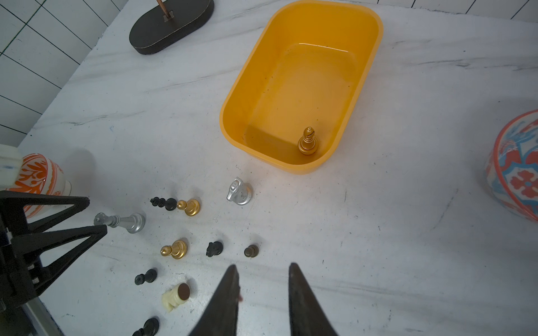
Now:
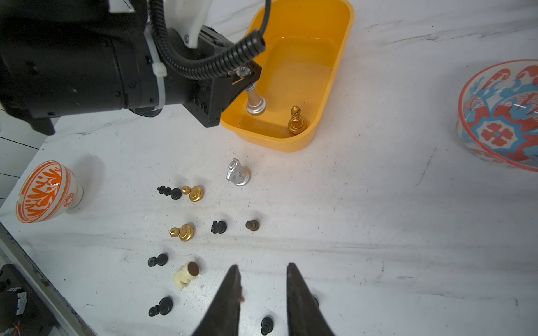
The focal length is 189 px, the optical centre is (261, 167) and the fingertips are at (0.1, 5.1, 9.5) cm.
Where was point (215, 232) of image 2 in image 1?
[210, 254]
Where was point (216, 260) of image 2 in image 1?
[209, 283]
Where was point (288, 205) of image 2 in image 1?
[292, 233]
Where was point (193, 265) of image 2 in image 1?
[184, 288]
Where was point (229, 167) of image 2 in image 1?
[231, 187]
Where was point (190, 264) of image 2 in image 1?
[180, 286]
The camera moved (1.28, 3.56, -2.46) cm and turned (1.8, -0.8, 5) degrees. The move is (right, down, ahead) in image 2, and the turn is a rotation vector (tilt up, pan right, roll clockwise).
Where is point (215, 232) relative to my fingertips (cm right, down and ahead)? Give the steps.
Same point in image 1: (210, 254)
Lens distortion: small
With the camera's turn undone = (210, 254) rotated by (-1.8, 0.8, -5) degrees = (220, 265)
Disparity in y = 265 - 232 = 33 px
Pixels from centre = 265 - 167 = 98 px
Depth = (focal length * move down - pixels from centre * move ahead) / disparity = (189 * 3.56 - 98 * (-2.46)) / 33 = (672.84 - (-241.08)) / 33 = 913.92 / 33 = 27.7 cm
Right of the camera ≈ -6.7 cm
Down from the camera ≈ 8.8 cm
Offset = (right, down, depth) - fingertips = (-6.7, 8.8, 27.7) - (0.1, 5.1, 9.5) = (-6.8, 3.7, 18.2) cm
Between the fingers? no
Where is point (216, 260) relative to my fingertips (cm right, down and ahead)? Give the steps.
Same point in image 1: (209, 283)
Lens distortion: small
With the camera's turn undone = (209, 283) rotated by (-1.8, 0.8, -5) degrees = (222, 295)
Disparity in y = 295 - 260 = 35 px
Pixels from centre = 295 - 167 = 128 px
Depth = (focal length * move down - pixels from centre * move ahead) / disparity = (189 * 3.56 - 128 * (-2.46)) / 35 = (672.84 - (-314.88)) / 35 = 987.72 / 35 = 28.2 cm
Right of the camera ≈ -6.7 cm
Down from the camera ≈ 12.9 cm
Offset = (right, down, depth) - fingertips = (-6.7, 12.9, 28.2) - (0.1, 5.1, 9.5) = (-6.8, 7.8, 18.7) cm
Between the fingers? no
